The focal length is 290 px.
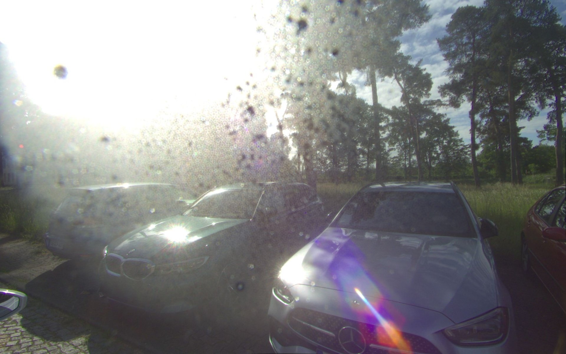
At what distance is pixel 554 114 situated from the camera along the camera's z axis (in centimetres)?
3231

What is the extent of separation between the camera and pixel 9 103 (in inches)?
1136

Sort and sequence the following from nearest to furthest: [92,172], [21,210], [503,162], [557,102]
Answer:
[21,210] → [557,102] → [503,162] → [92,172]

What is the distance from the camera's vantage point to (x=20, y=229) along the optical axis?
806 centimetres

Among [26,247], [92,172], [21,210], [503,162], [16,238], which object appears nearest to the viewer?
[26,247]

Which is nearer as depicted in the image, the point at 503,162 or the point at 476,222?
the point at 476,222

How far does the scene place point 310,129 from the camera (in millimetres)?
9795

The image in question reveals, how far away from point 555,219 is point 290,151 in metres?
6.93

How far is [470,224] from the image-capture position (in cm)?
291

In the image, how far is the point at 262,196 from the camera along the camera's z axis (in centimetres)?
455

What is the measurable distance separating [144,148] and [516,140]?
140 ft

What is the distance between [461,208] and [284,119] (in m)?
7.45

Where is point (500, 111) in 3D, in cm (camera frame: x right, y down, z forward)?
(3350, -1047, 4468)

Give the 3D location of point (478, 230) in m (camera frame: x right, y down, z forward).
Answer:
(1.86, 0.44, 2.76)

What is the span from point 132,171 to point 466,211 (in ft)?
211

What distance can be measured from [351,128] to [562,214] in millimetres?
9103

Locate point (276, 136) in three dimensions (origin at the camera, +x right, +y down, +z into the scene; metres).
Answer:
(-0.23, -1.44, 9.39)

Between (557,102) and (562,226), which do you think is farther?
(557,102)

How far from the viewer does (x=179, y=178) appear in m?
64.6

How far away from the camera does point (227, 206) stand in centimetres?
576

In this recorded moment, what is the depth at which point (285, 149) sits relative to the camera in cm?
969

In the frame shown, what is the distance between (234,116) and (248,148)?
16573 millimetres

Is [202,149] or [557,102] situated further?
[557,102]
